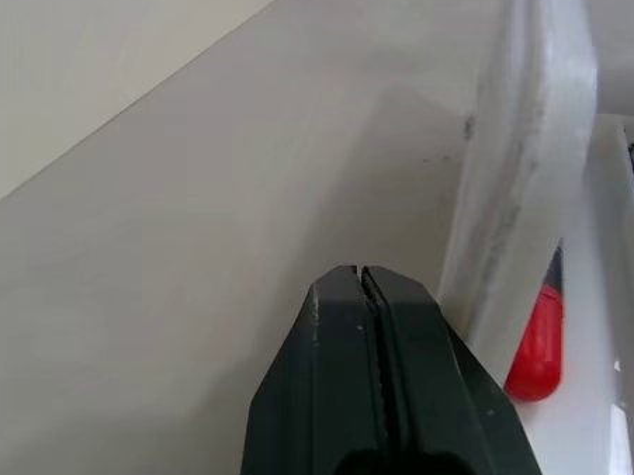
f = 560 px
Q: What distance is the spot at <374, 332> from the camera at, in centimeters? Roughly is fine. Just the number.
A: 7
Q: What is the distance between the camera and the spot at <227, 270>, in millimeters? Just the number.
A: 204
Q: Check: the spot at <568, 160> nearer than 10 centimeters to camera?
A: Yes.
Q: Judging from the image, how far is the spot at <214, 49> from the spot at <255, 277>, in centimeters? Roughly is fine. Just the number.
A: 22
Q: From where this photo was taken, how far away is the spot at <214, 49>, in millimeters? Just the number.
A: 367
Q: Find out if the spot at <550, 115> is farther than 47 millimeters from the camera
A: Yes.
